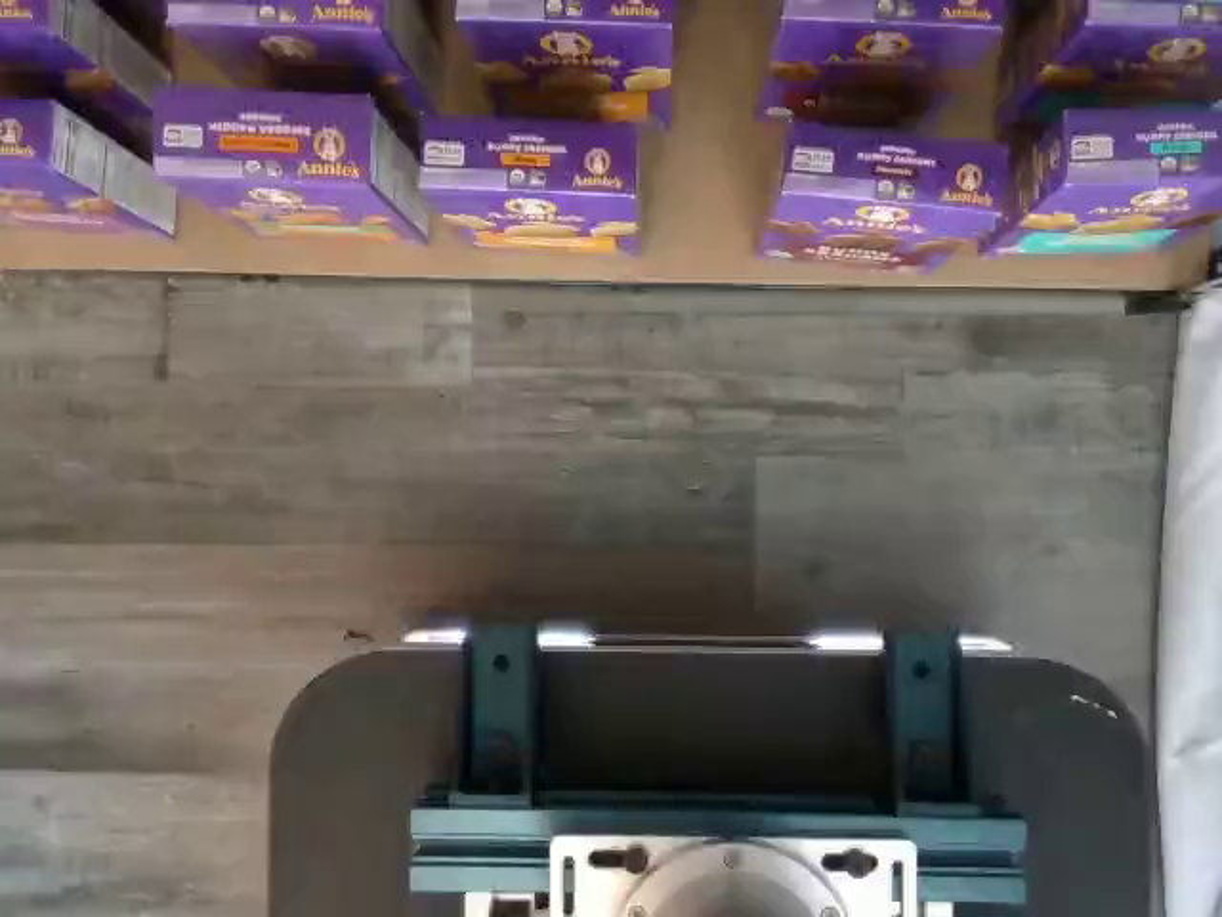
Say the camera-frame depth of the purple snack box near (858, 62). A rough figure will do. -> Roughly 78 centimeters
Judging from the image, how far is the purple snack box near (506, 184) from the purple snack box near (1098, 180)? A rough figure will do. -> Roughly 37 centimeters
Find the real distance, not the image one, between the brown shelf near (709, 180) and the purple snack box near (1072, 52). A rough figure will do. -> Roughly 28 centimeters
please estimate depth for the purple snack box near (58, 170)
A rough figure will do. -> Roughly 75 centimeters
